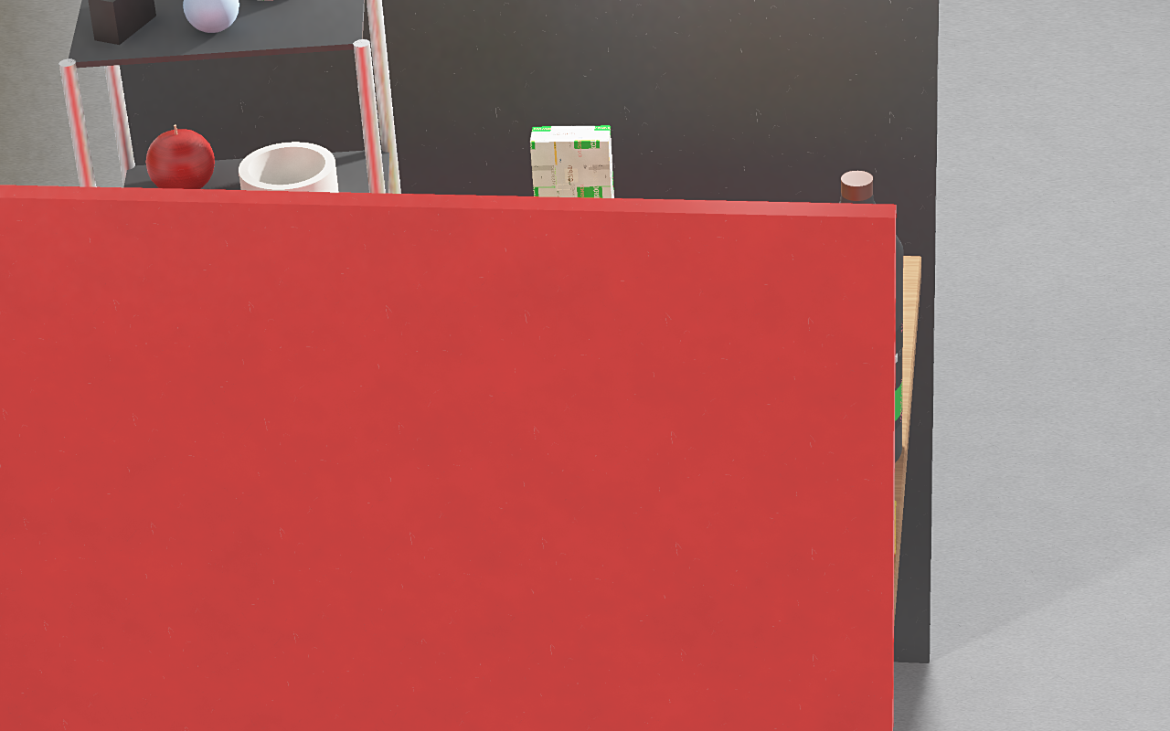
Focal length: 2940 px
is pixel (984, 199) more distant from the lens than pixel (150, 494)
Yes
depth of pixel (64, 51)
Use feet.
17.6
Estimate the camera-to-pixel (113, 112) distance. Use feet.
9.7
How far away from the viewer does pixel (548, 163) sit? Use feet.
10.4
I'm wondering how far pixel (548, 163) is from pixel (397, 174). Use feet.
0.7
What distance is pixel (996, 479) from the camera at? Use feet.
13.4
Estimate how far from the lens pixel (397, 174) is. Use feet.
9.9
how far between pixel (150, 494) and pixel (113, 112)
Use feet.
2.1
